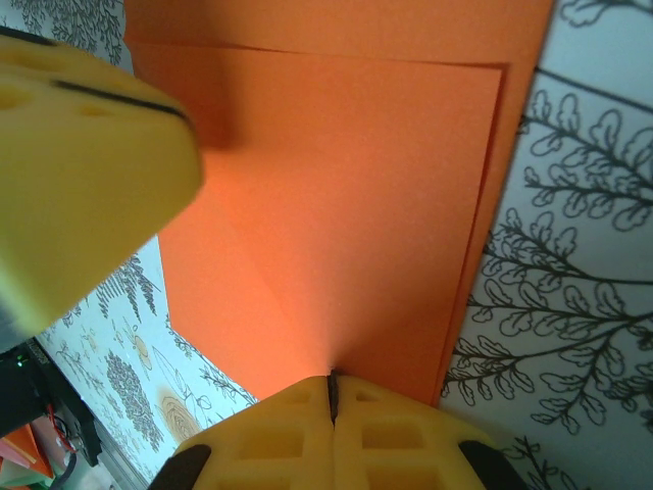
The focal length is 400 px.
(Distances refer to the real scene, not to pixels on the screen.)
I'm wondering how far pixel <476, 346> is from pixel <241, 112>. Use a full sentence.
The direct distance between pixel <241, 112> and pixel <476, 346> works out to 6.3 centimeters.
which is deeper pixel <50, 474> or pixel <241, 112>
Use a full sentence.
Of the pair pixel <50, 474> and pixel <241, 112>, the one farther out is pixel <50, 474>.
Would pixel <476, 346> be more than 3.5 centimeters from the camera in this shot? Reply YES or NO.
YES
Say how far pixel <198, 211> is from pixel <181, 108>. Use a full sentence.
Pixel <198, 211> and pixel <181, 108> are 3.7 centimeters apart.
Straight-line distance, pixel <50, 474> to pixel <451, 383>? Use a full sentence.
The direct distance between pixel <50, 474> and pixel <451, 383> works out to 84.7 centimeters.
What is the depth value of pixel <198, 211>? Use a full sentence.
The estimated depth of pixel <198, 211> from the camera is 10.6 centimeters.
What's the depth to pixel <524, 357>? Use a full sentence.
Pixel <524, 357> has a depth from the camera of 6.1 centimeters.
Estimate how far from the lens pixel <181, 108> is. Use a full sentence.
The distance from the camera to pixel <181, 108> is 7.3 centimeters.
